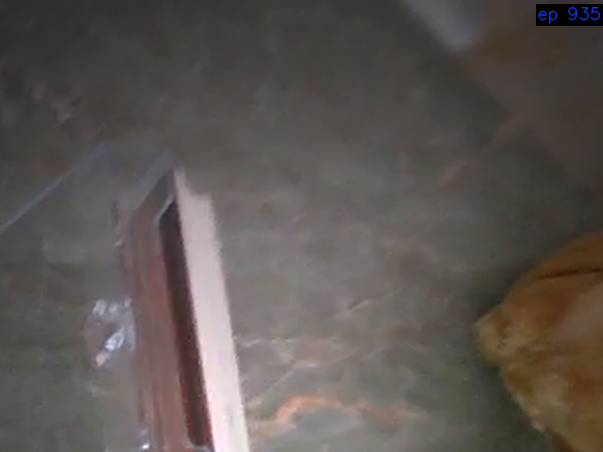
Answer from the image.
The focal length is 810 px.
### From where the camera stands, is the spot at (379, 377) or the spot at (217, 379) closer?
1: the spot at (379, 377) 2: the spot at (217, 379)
2

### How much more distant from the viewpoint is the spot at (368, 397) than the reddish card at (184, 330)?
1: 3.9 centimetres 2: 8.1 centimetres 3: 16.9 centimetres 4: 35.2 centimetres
3

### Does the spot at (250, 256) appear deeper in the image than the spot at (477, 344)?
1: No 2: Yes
1

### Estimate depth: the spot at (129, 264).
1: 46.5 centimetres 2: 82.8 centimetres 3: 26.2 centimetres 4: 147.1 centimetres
3

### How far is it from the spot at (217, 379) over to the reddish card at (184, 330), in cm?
1.8 centimetres.

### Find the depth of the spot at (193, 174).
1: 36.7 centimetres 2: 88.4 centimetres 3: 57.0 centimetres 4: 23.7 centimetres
1

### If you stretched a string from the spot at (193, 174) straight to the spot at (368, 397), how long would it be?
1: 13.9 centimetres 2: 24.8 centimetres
1

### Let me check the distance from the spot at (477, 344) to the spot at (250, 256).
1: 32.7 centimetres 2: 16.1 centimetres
2

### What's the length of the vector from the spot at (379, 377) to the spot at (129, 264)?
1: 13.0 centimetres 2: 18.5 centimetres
2

